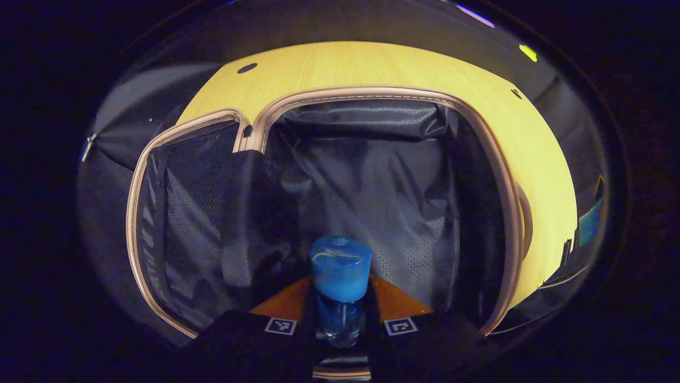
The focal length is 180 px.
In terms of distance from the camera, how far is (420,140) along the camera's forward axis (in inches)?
7.41

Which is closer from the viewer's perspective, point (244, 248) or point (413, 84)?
point (244, 248)

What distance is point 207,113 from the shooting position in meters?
0.156

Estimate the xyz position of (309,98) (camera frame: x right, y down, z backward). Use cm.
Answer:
(-3.1, -10.4, -15.3)

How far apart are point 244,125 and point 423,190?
200mm

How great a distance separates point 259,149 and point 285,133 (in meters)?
0.048

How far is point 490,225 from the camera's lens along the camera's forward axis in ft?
0.386

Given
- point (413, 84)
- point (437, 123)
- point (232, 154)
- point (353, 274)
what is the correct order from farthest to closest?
1. point (413, 84)
2. point (437, 123)
3. point (232, 154)
4. point (353, 274)

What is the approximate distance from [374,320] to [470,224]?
0.483 feet

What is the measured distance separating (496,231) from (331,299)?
15.1 centimetres

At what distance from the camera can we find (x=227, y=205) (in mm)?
121

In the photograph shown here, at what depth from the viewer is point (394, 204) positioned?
0.178 m

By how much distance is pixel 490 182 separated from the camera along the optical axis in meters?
0.119

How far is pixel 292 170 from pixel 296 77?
0.250 meters

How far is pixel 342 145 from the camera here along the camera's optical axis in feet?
0.640

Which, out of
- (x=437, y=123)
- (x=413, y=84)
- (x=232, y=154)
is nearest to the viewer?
(x=232, y=154)

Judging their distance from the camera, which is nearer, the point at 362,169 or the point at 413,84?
the point at 362,169

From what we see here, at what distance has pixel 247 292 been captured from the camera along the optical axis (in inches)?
3.73

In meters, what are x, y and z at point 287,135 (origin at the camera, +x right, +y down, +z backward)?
(-0.058, -0.070, -0.184)

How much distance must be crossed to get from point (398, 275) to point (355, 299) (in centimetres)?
7.8

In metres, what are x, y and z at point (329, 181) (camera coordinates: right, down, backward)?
(-0.011, -0.012, -0.186)

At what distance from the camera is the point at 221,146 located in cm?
16.6

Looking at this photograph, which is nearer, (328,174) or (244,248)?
(244,248)
